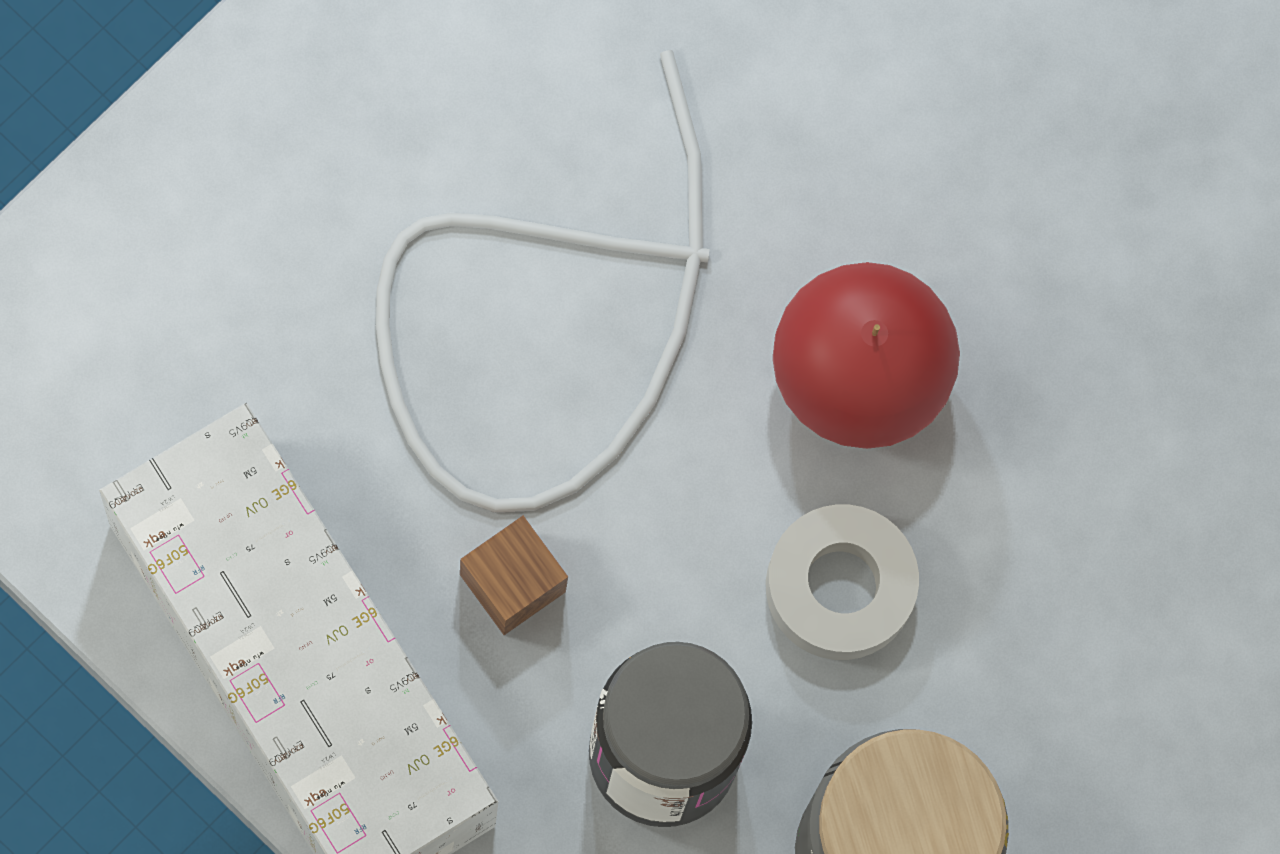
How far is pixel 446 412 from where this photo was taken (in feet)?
6.57

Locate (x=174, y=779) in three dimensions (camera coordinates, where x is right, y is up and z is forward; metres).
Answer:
(-0.284, -0.215, 2.742)

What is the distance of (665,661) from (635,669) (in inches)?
0.51

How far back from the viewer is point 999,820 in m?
1.87

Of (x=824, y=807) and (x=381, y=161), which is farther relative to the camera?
(x=381, y=161)

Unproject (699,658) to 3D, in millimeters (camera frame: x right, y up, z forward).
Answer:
(25, -97, 1874)

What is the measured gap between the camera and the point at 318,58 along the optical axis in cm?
203.9

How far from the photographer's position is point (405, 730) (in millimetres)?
1895

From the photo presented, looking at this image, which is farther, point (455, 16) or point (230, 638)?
point (455, 16)

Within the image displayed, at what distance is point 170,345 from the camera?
6.575 feet

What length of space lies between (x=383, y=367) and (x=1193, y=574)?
37.3 centimetres

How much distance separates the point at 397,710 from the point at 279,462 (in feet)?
0.39

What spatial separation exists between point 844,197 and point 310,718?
0.35 metres

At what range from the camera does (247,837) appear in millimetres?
2736

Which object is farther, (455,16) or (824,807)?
(455,16)

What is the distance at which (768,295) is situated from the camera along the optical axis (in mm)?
2023

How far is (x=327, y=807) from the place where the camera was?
1.89 meters
